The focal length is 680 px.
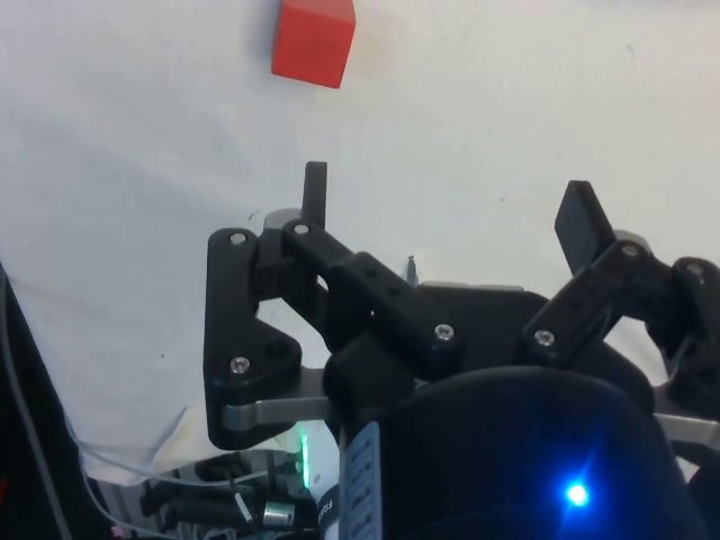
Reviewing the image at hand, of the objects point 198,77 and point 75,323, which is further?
point 75,323

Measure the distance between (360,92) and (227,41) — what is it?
10.8 cm

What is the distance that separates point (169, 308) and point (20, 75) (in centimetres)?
25.5

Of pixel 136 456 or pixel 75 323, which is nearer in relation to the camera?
pixel 75 323

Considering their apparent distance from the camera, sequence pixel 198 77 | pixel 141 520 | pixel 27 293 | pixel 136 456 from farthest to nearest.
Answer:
pixel 141 520 > pixel 136 456 > pixel 27 293 > pixel 198 77

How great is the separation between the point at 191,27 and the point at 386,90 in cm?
15.3

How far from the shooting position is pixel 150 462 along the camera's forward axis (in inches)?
33.12

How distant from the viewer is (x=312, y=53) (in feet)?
1.542

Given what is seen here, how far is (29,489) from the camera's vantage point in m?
1.000

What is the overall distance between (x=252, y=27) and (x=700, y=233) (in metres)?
0.461

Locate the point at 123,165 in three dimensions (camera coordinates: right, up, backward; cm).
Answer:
(-19.9, 9.7, -57.4)

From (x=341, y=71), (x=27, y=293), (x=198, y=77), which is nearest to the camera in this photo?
(x=341, y=71)

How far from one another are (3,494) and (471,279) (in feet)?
2.510

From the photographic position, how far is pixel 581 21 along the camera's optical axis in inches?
20.48

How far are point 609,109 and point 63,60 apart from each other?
43.1 centimetres

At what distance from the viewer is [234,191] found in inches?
23.56

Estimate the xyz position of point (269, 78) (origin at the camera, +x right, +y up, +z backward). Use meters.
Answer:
(-0.072, 0.158, -0.532)

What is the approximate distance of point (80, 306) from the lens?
676 millimetres

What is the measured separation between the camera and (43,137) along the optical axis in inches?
21.78

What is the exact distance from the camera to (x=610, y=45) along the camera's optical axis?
53.4cm

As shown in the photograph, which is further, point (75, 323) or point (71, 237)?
point (75, 323)

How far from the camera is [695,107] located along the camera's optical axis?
0.576m

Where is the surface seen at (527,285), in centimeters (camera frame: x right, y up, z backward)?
(16.8, -0.3, -69.6)
